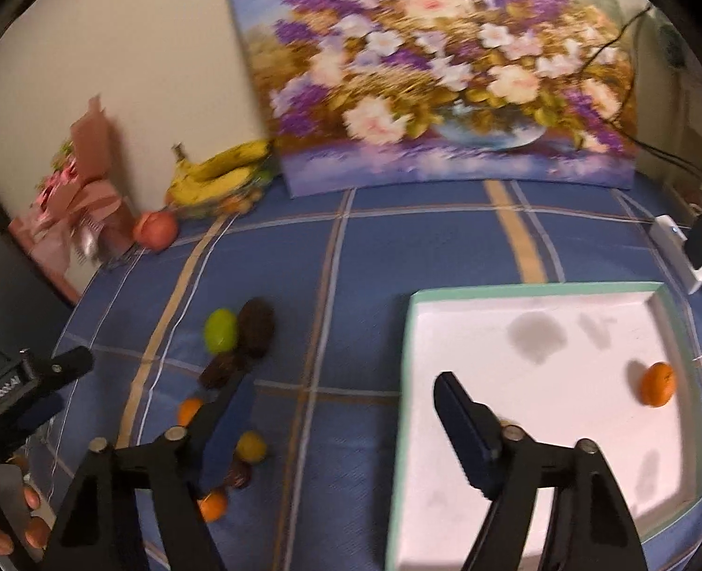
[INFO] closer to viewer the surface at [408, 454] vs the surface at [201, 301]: The surface at [408, 454].
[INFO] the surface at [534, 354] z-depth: 20.2 centimetres.
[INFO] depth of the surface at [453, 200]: 34.7 centimetres.
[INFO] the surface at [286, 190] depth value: 46.2 centimetres.
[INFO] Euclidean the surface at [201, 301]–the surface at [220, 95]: 36.4 centimetres.
